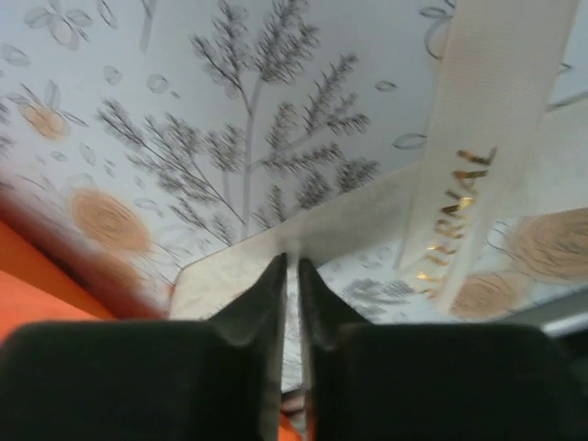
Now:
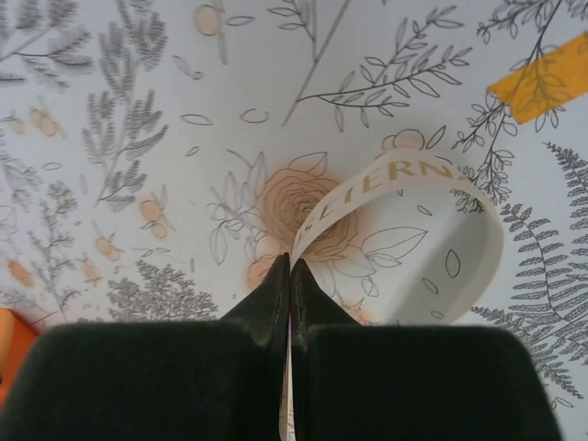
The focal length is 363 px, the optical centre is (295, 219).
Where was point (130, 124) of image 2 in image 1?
out of view
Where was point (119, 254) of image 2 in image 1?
out of view
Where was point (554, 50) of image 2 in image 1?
out of view
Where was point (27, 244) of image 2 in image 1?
out of view
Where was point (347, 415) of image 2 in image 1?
on the gripper
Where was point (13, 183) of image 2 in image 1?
out of view
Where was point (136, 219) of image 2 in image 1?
out of view
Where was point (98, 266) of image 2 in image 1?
out of view
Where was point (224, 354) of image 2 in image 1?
on the gripper
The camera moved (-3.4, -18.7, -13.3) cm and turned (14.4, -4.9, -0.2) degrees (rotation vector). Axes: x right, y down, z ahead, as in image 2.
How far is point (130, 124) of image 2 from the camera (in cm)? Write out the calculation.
Same point in image 1: out of view, so can't triangulate
Depth ≈ 14.9 cm
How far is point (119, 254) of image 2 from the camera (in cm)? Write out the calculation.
Same point in image 1: out of view, so can't triangulate
Depth ≈ 19.4 cm
